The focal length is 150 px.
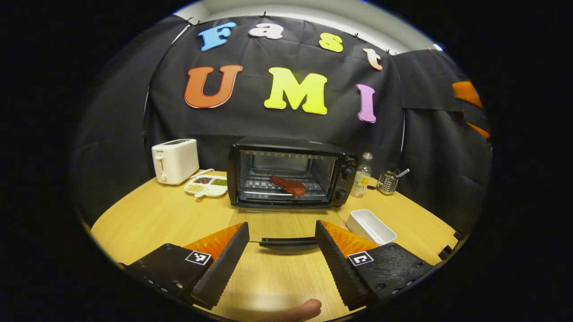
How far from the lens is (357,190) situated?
453 millimetres

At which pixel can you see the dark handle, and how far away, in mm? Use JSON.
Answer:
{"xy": [288, 242], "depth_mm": 218}

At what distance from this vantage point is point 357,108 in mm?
696

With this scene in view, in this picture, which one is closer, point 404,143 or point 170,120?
point 170,120

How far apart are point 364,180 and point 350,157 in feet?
0.571

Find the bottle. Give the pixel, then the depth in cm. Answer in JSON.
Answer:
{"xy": [362, 175], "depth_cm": 43.5}

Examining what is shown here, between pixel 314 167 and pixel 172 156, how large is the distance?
19.29 inches

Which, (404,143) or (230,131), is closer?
(230,131)

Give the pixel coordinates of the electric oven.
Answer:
(291,178)

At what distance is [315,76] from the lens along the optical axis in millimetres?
633

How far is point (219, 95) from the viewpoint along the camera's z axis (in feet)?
1.850

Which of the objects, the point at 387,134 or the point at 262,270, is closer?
the point at 262,270

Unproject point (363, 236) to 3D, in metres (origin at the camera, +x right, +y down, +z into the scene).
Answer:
(0.171, 0.179, 0.238)

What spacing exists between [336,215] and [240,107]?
2.054 feet

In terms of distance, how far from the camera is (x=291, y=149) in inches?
12.37

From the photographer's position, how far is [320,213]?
36.2cm

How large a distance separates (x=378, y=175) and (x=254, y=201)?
855 mm

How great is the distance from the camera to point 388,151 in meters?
0.788

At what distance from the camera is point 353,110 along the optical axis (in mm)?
698

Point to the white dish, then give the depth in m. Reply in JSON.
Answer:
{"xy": [370, 226], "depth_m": 0.286}

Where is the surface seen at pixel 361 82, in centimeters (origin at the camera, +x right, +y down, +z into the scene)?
(48.1, -57.7, 67.0)
